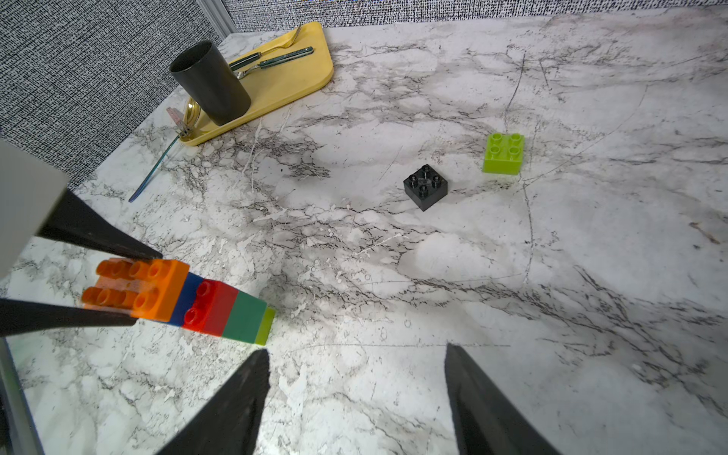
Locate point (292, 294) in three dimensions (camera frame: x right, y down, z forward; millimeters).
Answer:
(-65, 71, 264)

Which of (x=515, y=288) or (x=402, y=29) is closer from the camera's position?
(x=515, y=288)

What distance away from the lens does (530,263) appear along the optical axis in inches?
8.37

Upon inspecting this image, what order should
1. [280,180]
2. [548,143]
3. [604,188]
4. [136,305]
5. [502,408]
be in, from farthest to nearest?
[280,180], [548,143], [604,188], [136,305], [502,408]

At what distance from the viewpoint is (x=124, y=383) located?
273 millimetres

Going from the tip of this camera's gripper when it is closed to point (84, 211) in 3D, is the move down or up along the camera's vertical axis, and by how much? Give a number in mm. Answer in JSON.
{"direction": "up", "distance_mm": 55}

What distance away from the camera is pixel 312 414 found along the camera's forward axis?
207 mm

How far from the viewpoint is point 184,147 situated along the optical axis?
1.564 feet

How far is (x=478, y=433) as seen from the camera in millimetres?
77

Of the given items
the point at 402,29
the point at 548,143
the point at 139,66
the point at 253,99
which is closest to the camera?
the point at 548,143

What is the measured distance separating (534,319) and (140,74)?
88.2cm

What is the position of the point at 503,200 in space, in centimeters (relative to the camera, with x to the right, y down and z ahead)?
(14.3, -1.8, 24.5)

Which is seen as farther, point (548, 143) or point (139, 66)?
point (139, 66)

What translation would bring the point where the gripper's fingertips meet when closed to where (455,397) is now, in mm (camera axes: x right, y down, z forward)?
(36, 10, -1)

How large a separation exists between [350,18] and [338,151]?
0.346m

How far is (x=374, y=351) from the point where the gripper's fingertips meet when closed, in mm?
133

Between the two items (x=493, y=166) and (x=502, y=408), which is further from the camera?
(x=493, y=166)

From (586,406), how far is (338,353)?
0.174 metres

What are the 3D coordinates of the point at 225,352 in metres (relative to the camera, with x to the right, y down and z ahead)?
(-0.131, 0.124, 0.256)

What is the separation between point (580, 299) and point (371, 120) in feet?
0.950

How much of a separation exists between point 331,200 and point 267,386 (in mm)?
229

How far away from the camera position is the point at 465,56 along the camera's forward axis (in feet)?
1.183

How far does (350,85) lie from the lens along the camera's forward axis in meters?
0.410

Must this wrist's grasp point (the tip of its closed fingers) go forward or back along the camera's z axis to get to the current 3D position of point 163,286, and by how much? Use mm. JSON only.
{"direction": "forward", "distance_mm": 59}

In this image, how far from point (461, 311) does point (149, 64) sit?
0.845 meters

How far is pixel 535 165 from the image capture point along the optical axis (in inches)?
9.92

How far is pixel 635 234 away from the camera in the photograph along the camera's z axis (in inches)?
7.87
